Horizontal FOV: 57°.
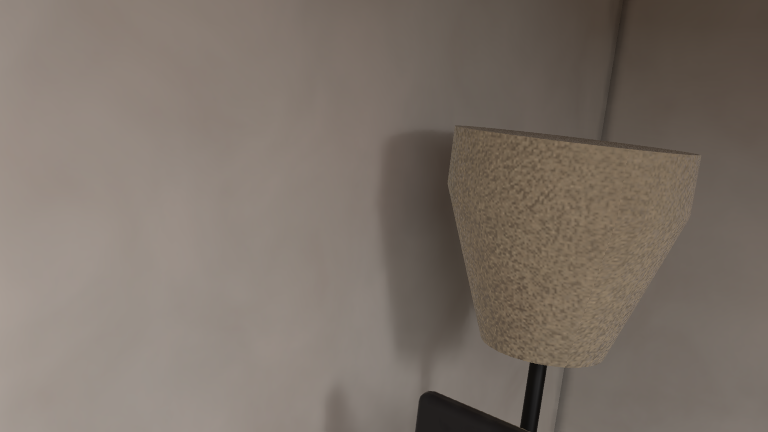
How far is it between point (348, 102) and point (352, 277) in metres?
0.409

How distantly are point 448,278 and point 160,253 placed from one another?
0.933 metres

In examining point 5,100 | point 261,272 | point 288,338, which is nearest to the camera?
point 5,100

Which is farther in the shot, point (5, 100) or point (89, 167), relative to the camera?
point (89, 167)

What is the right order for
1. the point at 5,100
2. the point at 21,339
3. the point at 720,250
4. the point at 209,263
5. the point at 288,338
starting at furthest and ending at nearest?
the point at 720,250 > the point at 288,338 > the point at 209,263 > the point at 21,339 > the point at 5,100

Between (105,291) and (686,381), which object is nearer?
(105,291)

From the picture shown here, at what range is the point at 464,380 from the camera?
7.097ft

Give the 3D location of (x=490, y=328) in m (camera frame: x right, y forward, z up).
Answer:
(0.231, 1.549, -0.244)

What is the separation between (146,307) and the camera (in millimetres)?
1259

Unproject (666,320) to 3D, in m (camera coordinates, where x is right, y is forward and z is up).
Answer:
(0.976, 2.469, -0.361)

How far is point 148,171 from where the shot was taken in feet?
3.973

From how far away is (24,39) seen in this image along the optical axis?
1.020 metres

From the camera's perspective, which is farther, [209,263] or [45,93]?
[209,263]

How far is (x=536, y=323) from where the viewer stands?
1.459m

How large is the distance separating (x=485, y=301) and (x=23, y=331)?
885mm

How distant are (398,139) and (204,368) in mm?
691

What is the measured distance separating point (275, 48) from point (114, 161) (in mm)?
388

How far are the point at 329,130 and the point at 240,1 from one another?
0.342 metres

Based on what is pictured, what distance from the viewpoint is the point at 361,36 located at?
1.543 metres

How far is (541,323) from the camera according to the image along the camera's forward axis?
4.771 feet

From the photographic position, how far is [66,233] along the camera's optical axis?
1.121 meters

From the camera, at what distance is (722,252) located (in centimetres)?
234.1

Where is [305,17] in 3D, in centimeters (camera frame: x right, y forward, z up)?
(-15.5, 141.2, 39.2)
